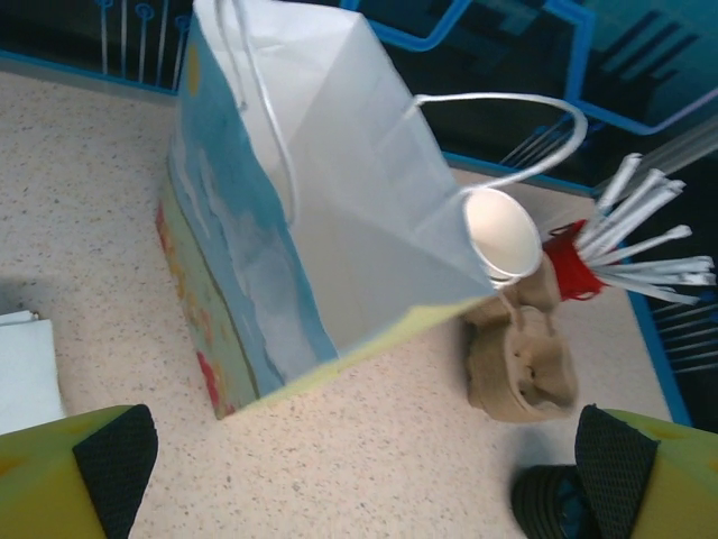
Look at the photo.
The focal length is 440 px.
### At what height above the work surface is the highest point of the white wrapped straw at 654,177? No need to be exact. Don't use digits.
Eight inches

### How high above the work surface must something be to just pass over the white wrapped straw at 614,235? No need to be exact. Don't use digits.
Eight inches

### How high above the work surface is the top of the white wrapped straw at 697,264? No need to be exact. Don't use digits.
Eight inches

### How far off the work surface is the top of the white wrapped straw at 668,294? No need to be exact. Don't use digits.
Seven inches

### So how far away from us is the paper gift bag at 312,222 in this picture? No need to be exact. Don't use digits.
Sixteen inches

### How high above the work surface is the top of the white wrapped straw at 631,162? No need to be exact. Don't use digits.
Eight inches

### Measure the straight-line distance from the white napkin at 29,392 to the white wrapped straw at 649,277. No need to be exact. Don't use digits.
Twenty-six inches

